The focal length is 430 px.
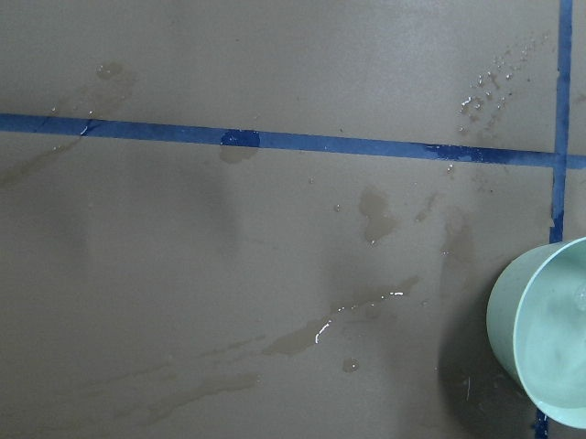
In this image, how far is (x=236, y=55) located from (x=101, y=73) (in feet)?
0.258

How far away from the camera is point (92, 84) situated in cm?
24.3

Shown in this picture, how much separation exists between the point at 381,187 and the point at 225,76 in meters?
0.118

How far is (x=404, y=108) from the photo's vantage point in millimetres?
275

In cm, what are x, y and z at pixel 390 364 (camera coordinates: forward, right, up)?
(28.0, 6.4, -9.4)

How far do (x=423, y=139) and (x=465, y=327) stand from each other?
0.426 ft

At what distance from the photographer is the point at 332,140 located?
0.268 m

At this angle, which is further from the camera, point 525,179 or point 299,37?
point 525,179

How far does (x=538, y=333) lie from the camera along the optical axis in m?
0.286

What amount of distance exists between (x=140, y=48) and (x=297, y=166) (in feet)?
0.375

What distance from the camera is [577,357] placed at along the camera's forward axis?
0.286 meters

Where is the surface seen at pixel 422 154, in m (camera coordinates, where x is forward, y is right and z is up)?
(0.278, 0.084, 0.044)

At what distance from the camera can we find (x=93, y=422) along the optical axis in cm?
25.0

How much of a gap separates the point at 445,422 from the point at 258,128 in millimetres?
231

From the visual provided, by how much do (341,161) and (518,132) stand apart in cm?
12.6

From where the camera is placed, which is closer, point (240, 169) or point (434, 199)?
point (240, 169)

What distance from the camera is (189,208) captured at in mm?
255

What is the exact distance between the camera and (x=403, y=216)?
277mm

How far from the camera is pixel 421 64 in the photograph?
27.6 cm

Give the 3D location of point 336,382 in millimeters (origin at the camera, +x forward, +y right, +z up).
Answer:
(274, 28, -104)

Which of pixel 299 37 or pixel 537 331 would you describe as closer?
pixel 299 37
